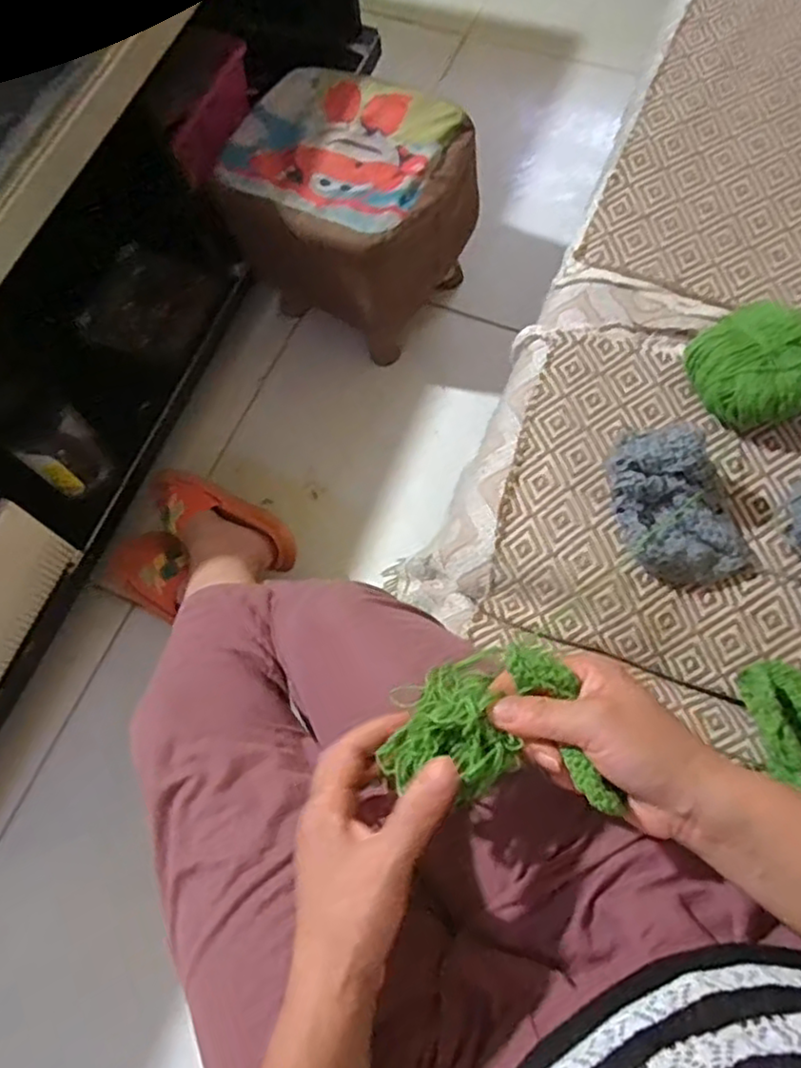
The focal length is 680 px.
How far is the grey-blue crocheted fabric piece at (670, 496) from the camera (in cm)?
47.7
